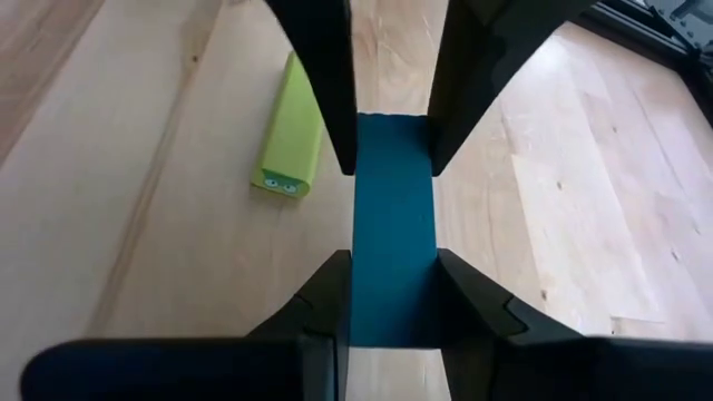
What distance is the point at <520, 291> from the camera at?
=> Somewhere near 0.185m.
If I drew a straight line from the point at <520, 291> to the point at <280, 265>, how long would it be?
=> About 0.123m apart.
Which is the more distant of the point at <381, 137> and the point at <280, 265>?
=> The point at <280, 265> is the farther one.
